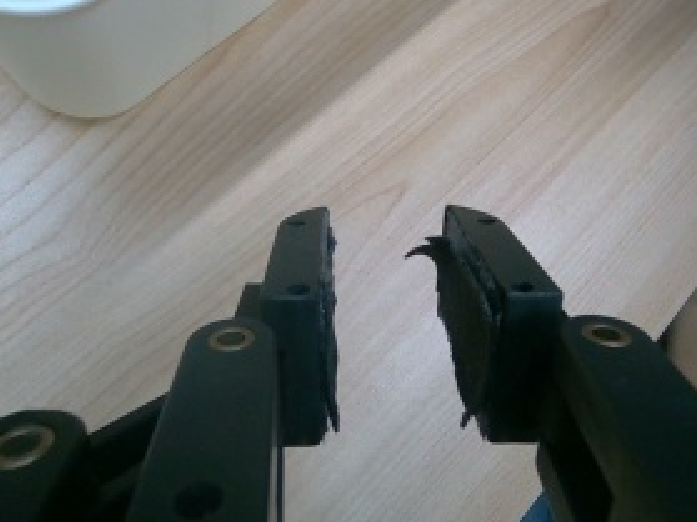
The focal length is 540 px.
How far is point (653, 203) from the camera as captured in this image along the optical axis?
0.247 meters

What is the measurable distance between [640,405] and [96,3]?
0.134 m

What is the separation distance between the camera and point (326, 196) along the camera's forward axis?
207 millimetres

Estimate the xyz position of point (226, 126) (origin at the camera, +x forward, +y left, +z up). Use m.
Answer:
(0.201, 0.045, 0.050)

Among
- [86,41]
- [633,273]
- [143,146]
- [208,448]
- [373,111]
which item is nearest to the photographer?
[208,448]

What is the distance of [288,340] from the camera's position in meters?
0.084

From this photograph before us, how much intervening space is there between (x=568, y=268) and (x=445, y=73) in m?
0.098

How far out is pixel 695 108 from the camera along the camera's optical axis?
262 mm

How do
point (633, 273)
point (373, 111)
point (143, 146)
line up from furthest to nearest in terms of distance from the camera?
1. point (633, 273)
2. point (373, 111)
3. point (143, 146)

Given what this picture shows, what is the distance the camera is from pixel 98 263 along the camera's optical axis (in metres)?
0.183

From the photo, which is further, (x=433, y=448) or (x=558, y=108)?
(x=558, y=108)

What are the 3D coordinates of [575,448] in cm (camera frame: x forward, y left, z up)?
(7.6, -3.2, -2.6)

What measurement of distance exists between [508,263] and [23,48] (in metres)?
0.126

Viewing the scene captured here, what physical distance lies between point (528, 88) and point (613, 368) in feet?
0.649

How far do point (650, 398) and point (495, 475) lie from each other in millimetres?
161

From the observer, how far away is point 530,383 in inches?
3.30

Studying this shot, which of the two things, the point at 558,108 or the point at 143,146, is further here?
the point at 558,108

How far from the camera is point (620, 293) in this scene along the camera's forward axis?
0.235 meters

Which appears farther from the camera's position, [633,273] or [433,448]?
[633,273]

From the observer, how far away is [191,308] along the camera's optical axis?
188 mm

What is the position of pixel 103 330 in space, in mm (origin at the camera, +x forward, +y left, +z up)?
(180, 82, -23)

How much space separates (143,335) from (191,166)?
0.062 m

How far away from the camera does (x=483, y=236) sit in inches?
3.83
